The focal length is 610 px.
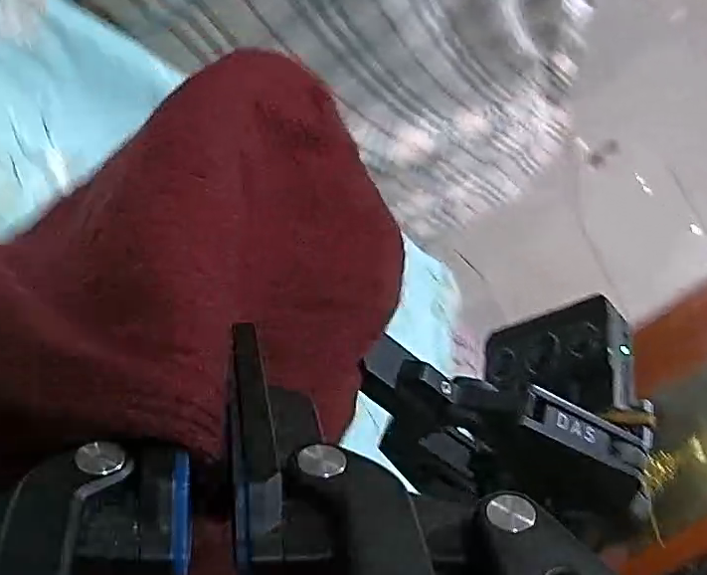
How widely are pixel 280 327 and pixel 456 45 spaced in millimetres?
490

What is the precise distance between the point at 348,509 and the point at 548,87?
841 mm

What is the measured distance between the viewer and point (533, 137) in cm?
89.3

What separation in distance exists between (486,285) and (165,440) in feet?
6.452

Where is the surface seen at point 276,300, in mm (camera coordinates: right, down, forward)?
(-19, 3, 154)

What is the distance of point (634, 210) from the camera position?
1881 millimetres

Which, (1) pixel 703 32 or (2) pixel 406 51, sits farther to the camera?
(1) pixel 703 32

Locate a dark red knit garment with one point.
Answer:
[122,288]

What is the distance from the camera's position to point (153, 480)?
85 millimetres

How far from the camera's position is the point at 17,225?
259mm

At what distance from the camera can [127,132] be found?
0.340m

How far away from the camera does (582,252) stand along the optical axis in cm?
194.1

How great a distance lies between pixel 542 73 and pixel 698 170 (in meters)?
1.404

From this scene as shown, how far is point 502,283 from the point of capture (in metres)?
1.997

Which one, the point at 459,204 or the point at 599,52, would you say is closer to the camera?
the point at 459,204

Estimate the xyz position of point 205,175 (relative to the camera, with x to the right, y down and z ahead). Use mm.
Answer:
(-35, -26, 140)

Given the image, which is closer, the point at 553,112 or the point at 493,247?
the point at 553,112

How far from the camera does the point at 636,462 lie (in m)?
0.213
